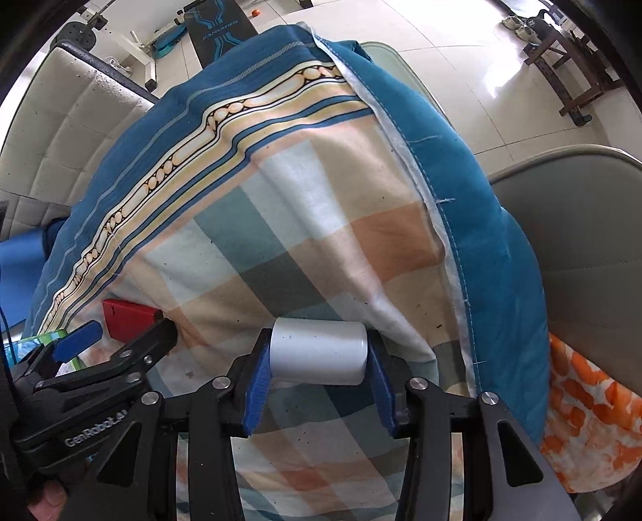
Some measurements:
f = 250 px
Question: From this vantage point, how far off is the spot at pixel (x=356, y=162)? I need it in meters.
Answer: 0.089 m.

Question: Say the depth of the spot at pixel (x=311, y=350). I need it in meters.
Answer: 0.102 m.

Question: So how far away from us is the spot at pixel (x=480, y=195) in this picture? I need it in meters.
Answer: 0.083 m.

